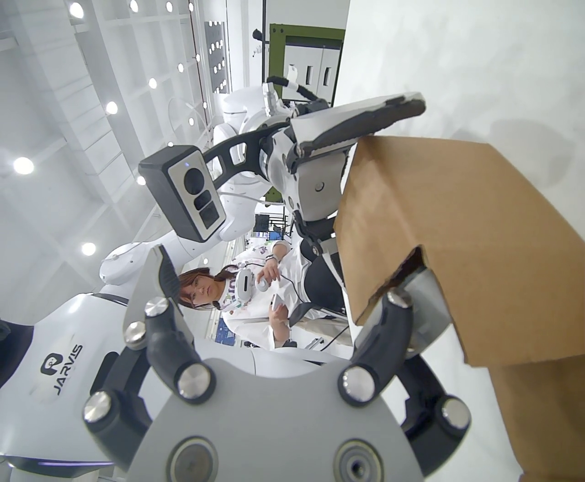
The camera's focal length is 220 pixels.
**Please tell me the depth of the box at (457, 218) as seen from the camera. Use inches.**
3.2 inches

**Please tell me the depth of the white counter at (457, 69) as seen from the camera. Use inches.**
5.7 inches

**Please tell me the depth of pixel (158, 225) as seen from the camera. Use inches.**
191.0 inches

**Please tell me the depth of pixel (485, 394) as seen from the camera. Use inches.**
4.6 inches

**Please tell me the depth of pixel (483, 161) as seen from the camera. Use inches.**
4.2 inches

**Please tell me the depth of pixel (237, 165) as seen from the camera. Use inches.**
8.6 inches

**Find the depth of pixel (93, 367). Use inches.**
12.0 inches

